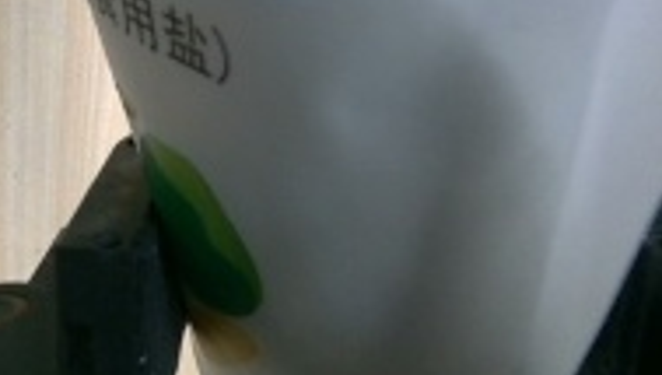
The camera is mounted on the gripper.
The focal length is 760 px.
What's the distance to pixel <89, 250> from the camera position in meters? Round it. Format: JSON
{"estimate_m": 0.07}
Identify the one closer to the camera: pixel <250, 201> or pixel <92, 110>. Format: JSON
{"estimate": "pixel <250, 201>"}
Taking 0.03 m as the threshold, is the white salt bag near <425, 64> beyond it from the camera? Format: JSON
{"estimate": true}
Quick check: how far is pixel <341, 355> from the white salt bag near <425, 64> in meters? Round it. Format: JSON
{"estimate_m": 0.03}
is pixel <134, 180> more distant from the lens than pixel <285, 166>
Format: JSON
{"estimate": true}
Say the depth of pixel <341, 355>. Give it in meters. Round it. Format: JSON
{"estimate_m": 0.08}
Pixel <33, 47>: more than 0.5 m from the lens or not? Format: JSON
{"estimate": false}
